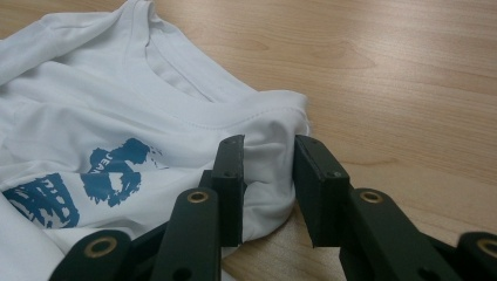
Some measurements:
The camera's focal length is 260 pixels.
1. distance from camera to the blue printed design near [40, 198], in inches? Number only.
3.7
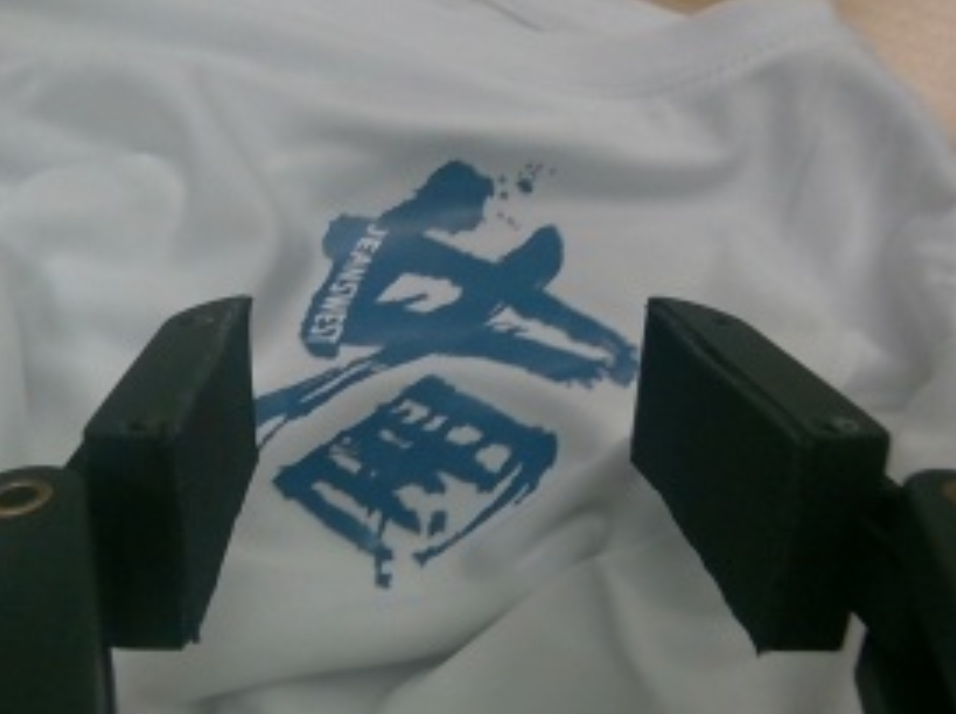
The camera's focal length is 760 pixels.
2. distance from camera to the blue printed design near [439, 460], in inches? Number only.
4.0
